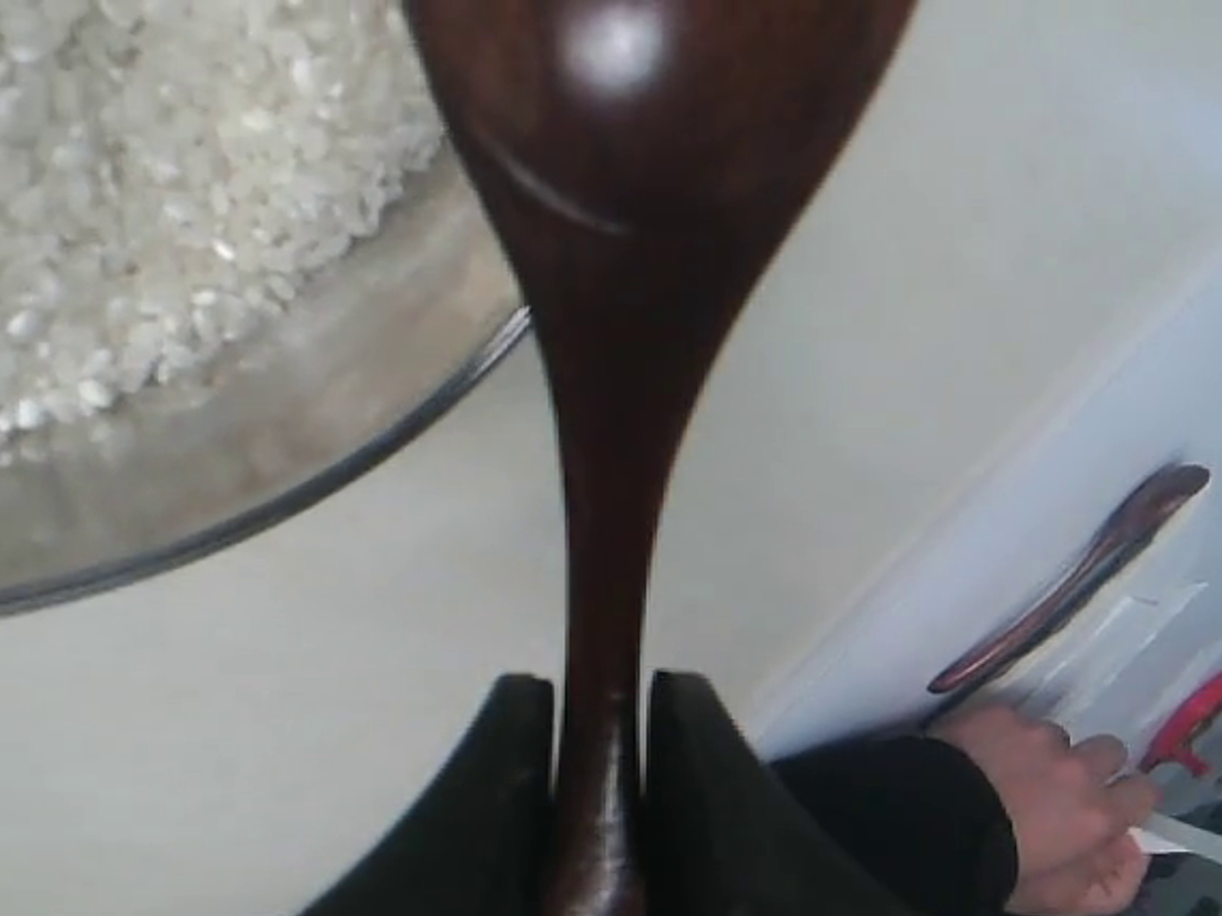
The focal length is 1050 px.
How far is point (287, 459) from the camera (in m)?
0.133
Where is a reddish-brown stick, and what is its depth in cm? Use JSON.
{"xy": [1073, 578], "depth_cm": 55.6}
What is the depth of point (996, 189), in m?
0.300
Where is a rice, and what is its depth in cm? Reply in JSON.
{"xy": [120, 193], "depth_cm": 12.3}
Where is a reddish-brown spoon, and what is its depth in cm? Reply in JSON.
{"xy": [634, 257], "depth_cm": 7.9}
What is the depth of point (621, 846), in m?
0.102
